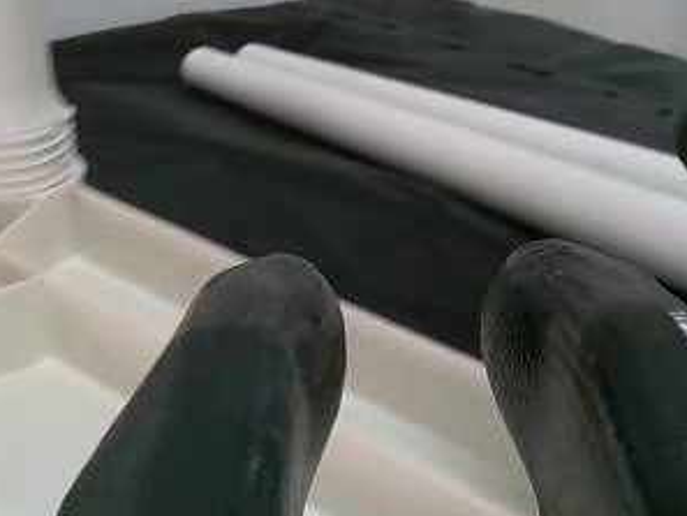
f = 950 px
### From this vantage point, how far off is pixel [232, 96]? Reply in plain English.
The depth of pixel [232, 96] is 56.8cm.

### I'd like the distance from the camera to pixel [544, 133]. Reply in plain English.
Measured from the camera, pixel [544, 133] is 47.6cm away.

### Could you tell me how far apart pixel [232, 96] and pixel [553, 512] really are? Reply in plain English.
The actual distance between pixel [232, 96] and pixel [553, 512] is close to 50.7cm.

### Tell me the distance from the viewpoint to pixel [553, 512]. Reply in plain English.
Pixel [553, 512] has a depth from the camera of 8.3cm.

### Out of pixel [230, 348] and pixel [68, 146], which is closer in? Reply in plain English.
Looking at pixel [230, 348] and pixel [68, 146], the camera sits closer to pixel [230, 348].

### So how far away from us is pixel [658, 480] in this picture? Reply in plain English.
By my estimate, pixel [658, 480] is 6.3cm from the camera.

